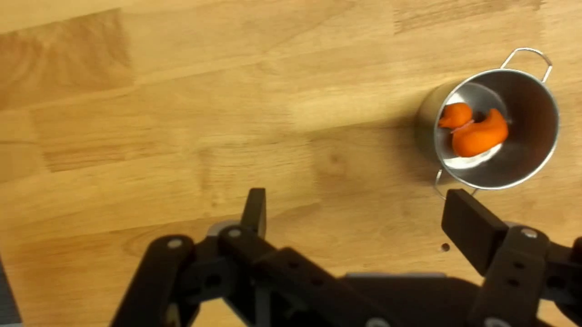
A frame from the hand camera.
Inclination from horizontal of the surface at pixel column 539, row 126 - 87°
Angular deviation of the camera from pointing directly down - 12°
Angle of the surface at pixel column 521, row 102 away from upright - 1°
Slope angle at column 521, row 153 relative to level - 86°
